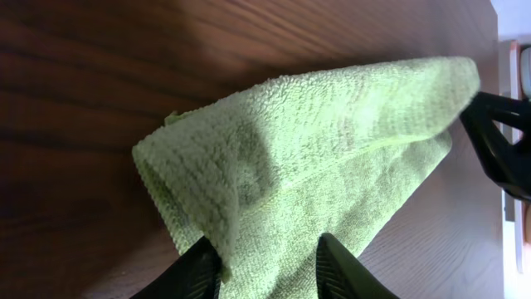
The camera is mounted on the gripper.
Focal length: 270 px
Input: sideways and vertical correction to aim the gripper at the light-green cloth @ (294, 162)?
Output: 0.014 meters right; 0.005 meters up
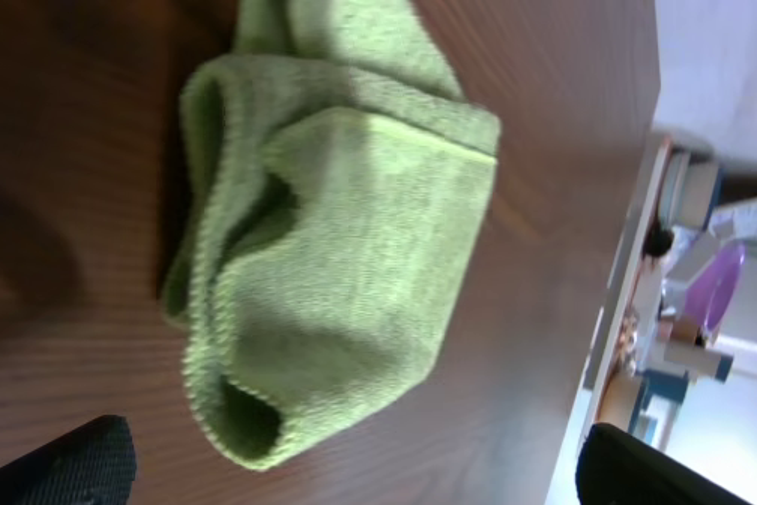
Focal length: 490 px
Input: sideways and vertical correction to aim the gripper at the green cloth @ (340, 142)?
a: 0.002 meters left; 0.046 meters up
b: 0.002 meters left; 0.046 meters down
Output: a: 0.002 meters left; 0.046 meters up
